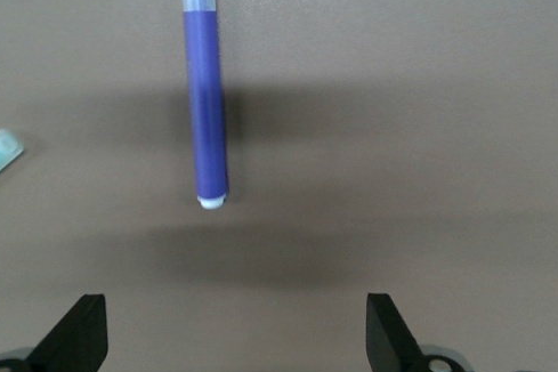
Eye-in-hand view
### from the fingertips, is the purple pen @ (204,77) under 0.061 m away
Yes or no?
No

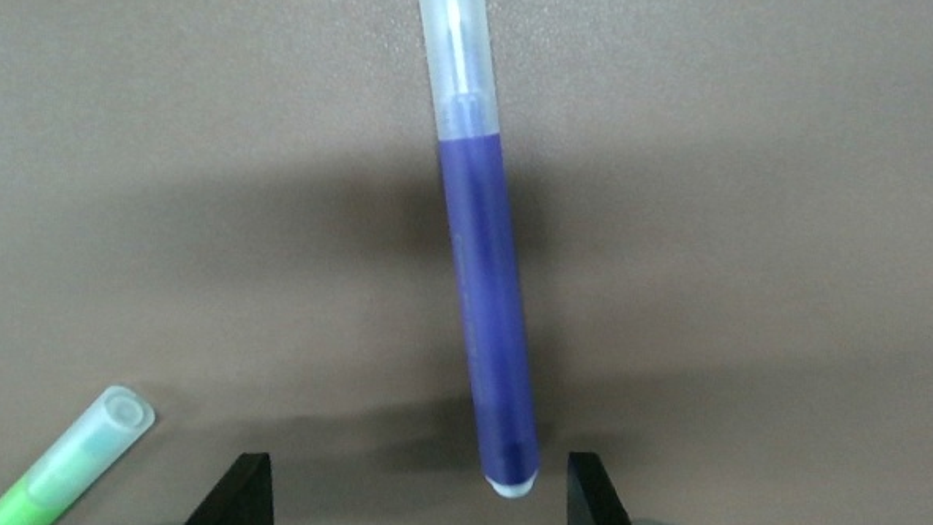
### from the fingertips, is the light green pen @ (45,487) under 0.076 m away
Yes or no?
No

